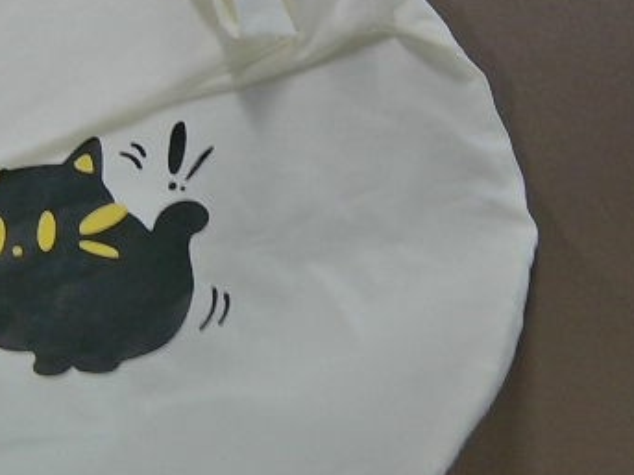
Input: What's the depth of the surface at 307,102 in this frame (millimeters)? Answer in JSON.
Output: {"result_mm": 414}
Input: Kindly provide the distance between the surface at 607,326 and the surface at 570,102. Use millimeters. Answer in JSON.
Output: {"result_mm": 102}
Input: Ranking the surface at 307,287 and the surface at 76,121 by distance from the camera, which comes out farther? Answer in JSON.
Output: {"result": "surface at 76,121"}
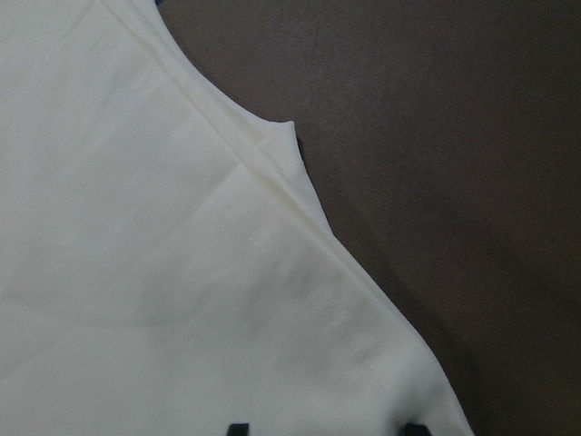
Input: What's the depth of the surface at 288,400 in this frame (millimeters)? Answer in JSON.
Output: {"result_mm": 168}
Input: Kindly provide the distance between the surface at 510,142 and the surface at 67,213. Use millimeters. Answer in JSON.
Output: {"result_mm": 223}
Input: Ranking the surface at 67,213 and the surface at 510,142 by distance from the camera, which comes out farther? Answer in JSON.
Output: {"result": "surface at 67,213"}
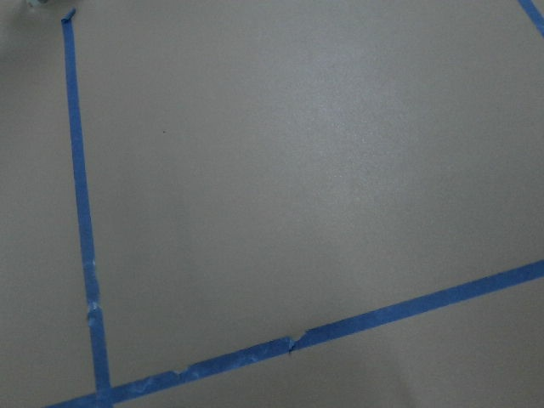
Input: What's the depth of the surface at 454,252 in this frame (millimeters)? Answer in JSON.
Output: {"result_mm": 264}
Input: Kindly provide the distance between the surface at 78,189 and the surface at 429,309. Use millimeters. Answer in JSON.
Output: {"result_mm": 276}
